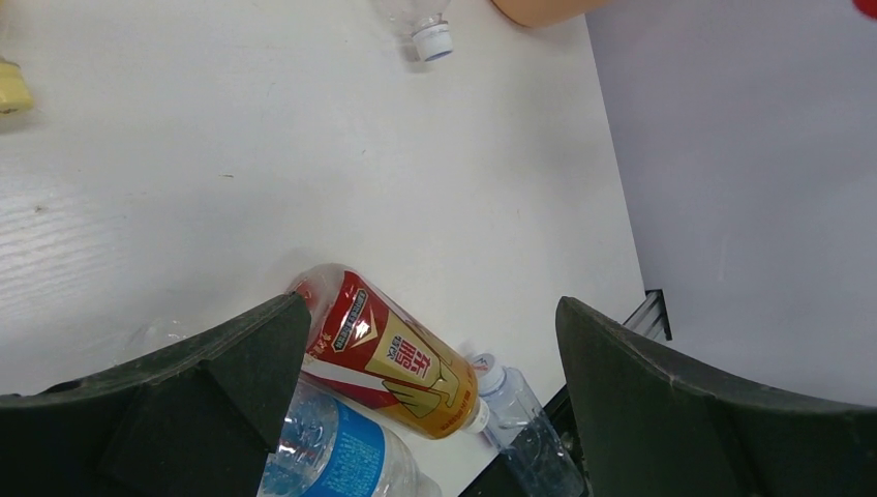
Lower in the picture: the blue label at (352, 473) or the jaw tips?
the blue label at (352, 473)

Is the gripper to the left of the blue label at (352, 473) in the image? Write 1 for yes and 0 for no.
0

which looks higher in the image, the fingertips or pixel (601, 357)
the fingertips

